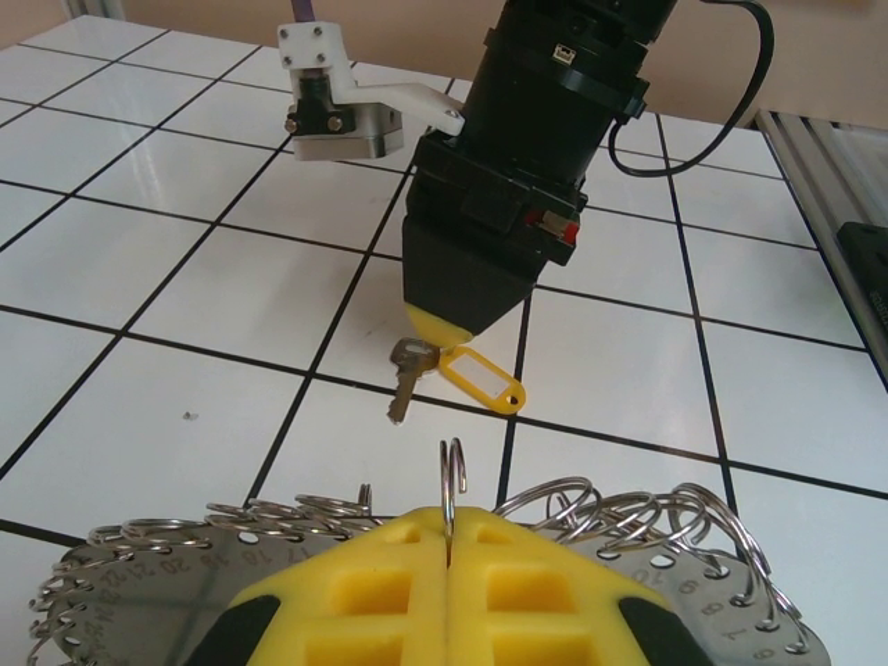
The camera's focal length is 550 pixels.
Is the keys at (404,383) right or left of the gripper's fingertips from this viewpoint? -> Left
Which sideways direction, as seen in the image, moves the gripper away from the yellow tag at (482,378)? -> Left
